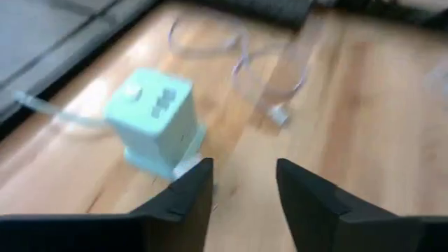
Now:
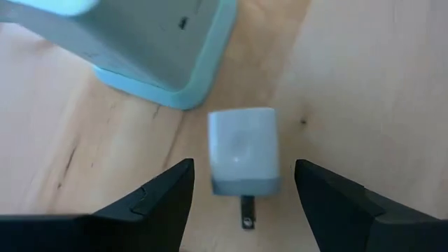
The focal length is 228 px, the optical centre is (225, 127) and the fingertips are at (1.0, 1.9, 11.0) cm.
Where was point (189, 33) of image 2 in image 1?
[183, 142]
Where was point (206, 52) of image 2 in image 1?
[189, 151]
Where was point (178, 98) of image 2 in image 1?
[171, 172]
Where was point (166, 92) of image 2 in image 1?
[166, 168]
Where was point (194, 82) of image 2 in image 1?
[181, 165]
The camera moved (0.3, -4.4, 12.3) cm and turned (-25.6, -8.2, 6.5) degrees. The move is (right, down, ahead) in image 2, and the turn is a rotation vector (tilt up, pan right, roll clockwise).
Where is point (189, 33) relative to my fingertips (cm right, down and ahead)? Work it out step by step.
Match in image 1: (183, 142)
Lens distortion: small
Without the rotation = (183, 142) rotated by (25.6, 8.2, -6.5) degrees = (211, 40)
Disparity in x = 211 - 189 = 22 px
Pixels from centre = 211 - 225 = -14 px
Depth = (focal length * move right - pixels from centre * move ahead) / disparity = (228 * 0.3 - (-14) * 12.3) / 22 = (68.4 - (-172.2)) / 22 = 240.6 / 22 = 10.9 cm
Right of the camera = (x - centre x) * depth / focal length = (189 - 225) * 10.9 / 228 = -1.7 cm
Down from the camera = (y - centre y) * depth / focal length = (33 - 127) * 10.9 / 228 = -4.5 cm
From the fingertips = (right, down, depth) - fingertips = (-1.7, -4.5, 10.9) - (1.0, 1.9, 11.0) = (-2.7, -6.4, -0.1) cm
Would closing now pinch that exact spot? no
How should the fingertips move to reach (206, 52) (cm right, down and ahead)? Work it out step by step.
Match in image 1: (189, 151)
Lens distortion: small
Without the rotation = (189, 151) rotated by (25.6, 8.2, -6.5) degrees = (218, 49)
Disparity in x = 218 - 206 = 12 px
Pixels from centre = 218 - 225 = -7 px
Depth = (focal length * move right - pixels from centre * move ahead) / disparity = (228 * 0.3 - (-7) * 12.3) / 12 = (68.4 - (-86.1)) / 12 = 154.5 / 12 = 12.9 cm
Right of the camera = (x - centre x) * depth / focal length = (206 - 225) * 12.9 / 228 = -1.1 cm
Down from the camera = (y - centre y) * depth / focal length = (52 - 127) * 12.9 / 228 = -4.2 cm
From the fingertips = (right, down, depth) - fingertips = (-1.1, -4.2, 12.9) - (1.0, 1.9, 11.0) = (-2.1, -6.1, 1.9) cm
Would closing now pinch that exact spot? no
